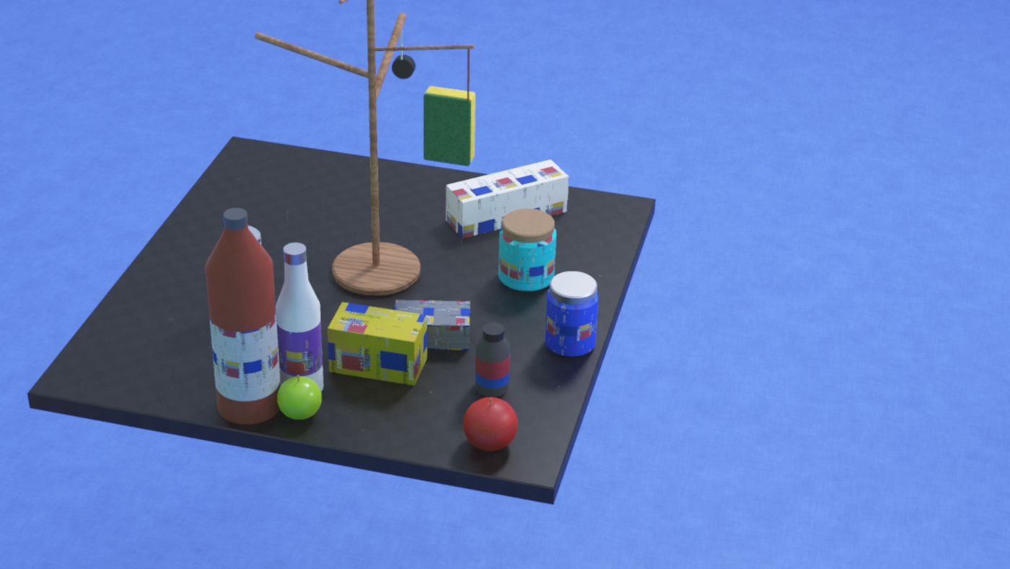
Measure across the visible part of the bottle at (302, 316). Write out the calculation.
Physical span ~ 5.9 cm
Endpoints: (276, 318), (319, 316)
Span in the image = sqrt((319 - 276)**2 + (318 - 316)**2) = 43 px
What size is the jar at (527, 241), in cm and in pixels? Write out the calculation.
Physical span ~ 12.6 cm
Endpoints: (526, 291), (528, 209)
Span in the image = sqrt((528 - 526)**2 + (291 - 209)**2) = 82 px
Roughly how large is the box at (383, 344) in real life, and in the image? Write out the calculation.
Physical span ~ 14.1 cm
Endpoints: (328, 336), (426, 351)
Span in the image = sqrt((426 - 328)**2 + (351 - 336)**2) = 99 px
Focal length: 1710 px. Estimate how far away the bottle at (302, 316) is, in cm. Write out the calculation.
Distance from the camera = focal length * physical span / span in the image = 1710 * 5.9 / 43 = 234.6 cm
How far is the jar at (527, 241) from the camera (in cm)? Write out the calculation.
Distance from the camera = focal length * physical span / span in the image = 1710 * 12.6 / 82 = 262.8 cm
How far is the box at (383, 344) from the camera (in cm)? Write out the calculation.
Distance from the camera = focal length * physical span / span in the image = 1710 * 14.1 / 99 = 243.5 cm
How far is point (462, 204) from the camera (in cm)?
271.9
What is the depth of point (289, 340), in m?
2.343
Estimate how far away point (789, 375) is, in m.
3.825
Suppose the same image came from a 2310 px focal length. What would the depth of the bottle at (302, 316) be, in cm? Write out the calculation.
Distance from the camera = focal length * physical span / span in the image = 2310 * 5.9 / 43 = 317.0 cm
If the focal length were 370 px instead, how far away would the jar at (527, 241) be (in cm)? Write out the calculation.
Distance from the camera = focal length * physical span / span in the image = 370 * 12.6 / 82 = 56.9 cm
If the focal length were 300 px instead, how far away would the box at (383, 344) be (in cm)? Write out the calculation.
Distance from the camera = focal length * physical span / span in the image = 300 * 14.1 / 99 = 42.7 cm
